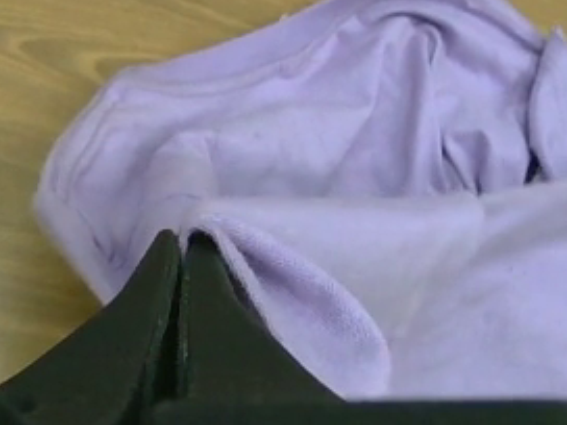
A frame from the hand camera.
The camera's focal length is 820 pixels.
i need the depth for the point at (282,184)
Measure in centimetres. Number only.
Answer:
34.0
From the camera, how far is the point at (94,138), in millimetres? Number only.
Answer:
302
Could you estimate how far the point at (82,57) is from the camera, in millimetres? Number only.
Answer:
379
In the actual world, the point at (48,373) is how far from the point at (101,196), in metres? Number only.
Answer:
0.218
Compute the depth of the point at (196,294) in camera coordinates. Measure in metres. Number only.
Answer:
0.111
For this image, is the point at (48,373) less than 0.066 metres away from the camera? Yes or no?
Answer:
No
